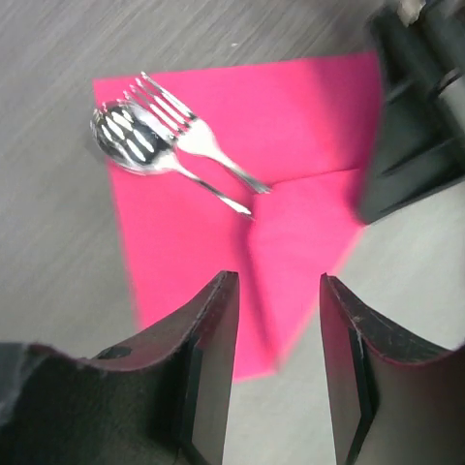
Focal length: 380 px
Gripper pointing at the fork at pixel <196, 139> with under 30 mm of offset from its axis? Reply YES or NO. NO
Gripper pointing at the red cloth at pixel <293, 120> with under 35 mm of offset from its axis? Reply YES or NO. YES
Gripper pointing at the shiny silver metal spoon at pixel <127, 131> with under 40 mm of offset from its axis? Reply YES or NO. NO
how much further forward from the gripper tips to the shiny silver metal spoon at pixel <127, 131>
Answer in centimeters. Something like 10.4 cm.
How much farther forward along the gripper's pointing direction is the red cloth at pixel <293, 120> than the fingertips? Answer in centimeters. Estimated 14.3 cm.
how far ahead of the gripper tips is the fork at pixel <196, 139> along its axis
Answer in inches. 4.8 in more.
